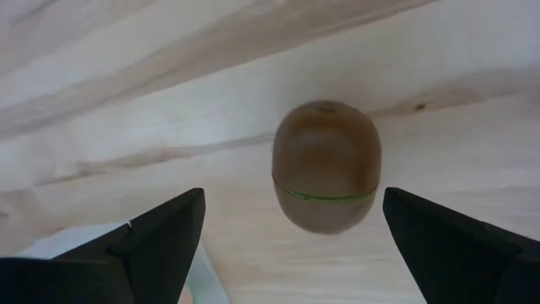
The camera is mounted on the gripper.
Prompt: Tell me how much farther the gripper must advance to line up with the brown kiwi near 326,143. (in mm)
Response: 15 millimetres.

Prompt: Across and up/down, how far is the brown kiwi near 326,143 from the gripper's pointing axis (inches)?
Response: Right by 0.5 inches, up by 0.8 inches.

